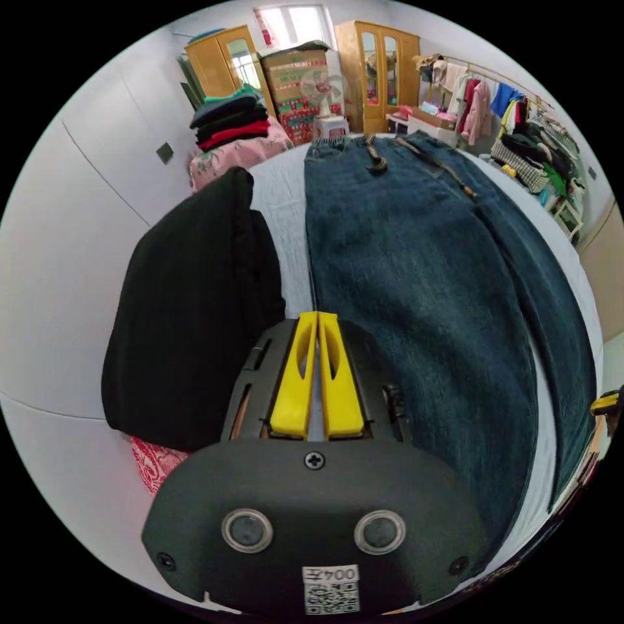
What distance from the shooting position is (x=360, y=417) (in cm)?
6.6

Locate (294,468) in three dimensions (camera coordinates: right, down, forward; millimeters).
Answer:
(-6, 45, 44)

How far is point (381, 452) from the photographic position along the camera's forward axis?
0.048 meters

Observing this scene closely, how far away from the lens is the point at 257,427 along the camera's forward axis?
0.198 ft

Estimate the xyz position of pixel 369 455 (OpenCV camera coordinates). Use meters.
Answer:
(0.017, 0.044, 0.047)

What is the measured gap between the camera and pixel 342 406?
0.070 meters

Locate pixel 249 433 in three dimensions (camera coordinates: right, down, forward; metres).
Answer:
(-0.024, 0.043, 0.058)

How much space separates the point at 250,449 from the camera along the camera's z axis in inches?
1.88

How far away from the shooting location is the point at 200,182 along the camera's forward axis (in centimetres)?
82.0

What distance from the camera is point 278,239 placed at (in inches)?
11.22

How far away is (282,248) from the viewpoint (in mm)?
278

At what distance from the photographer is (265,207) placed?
31.8cm
